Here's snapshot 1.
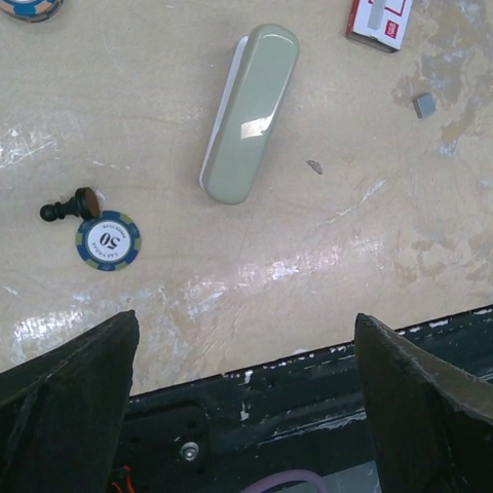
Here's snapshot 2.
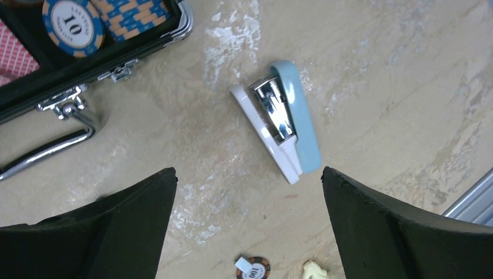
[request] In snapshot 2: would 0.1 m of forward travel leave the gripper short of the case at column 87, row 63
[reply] nope
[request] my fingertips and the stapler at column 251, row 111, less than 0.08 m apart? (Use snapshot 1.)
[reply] nope
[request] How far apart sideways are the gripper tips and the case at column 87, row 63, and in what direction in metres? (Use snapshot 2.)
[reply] 0.099 m left
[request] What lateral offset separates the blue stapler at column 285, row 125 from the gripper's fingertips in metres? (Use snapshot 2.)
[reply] 0.031 m right
